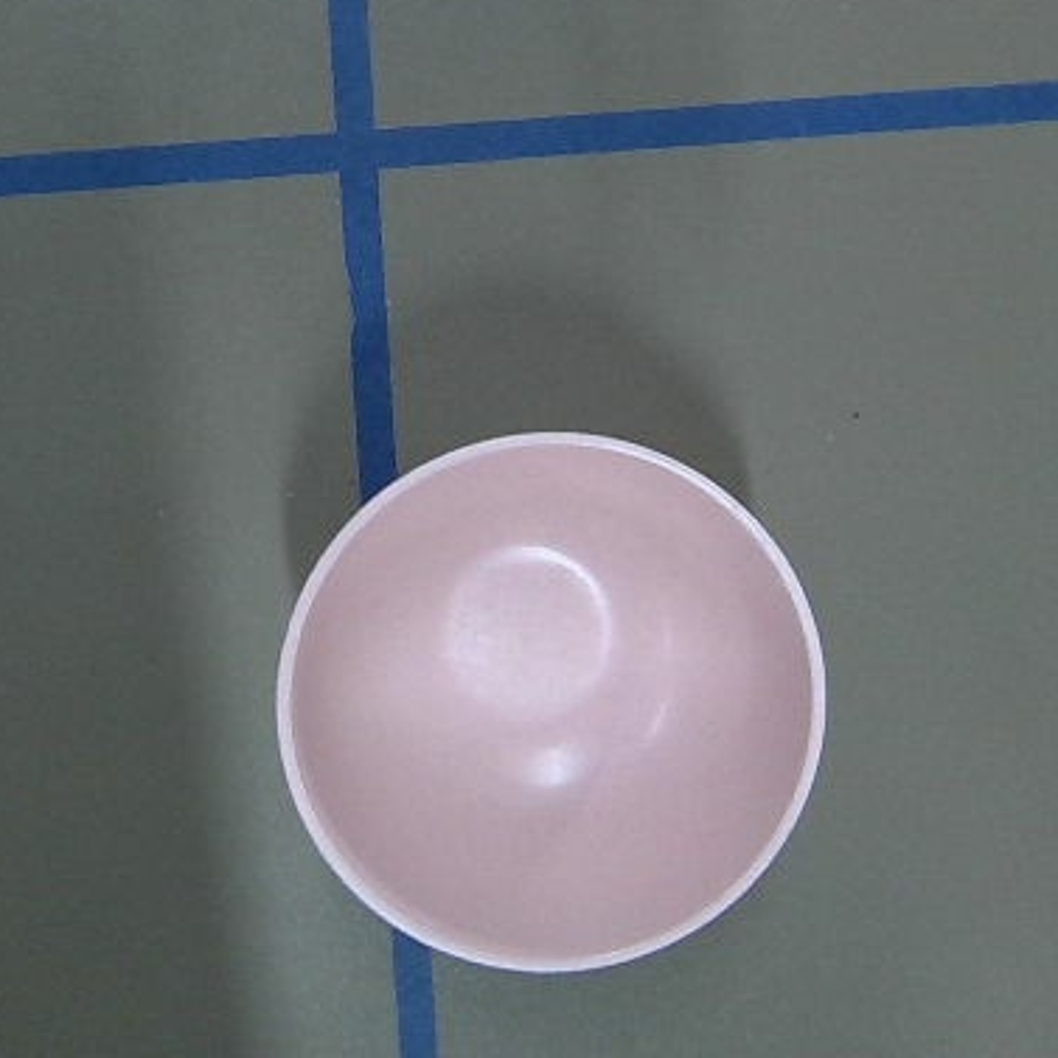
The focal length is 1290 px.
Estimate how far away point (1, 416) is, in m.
0.34
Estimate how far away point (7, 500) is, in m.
0.34
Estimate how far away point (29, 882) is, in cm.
35.1
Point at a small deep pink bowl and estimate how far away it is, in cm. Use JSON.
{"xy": [548, 697], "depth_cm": 34.2}
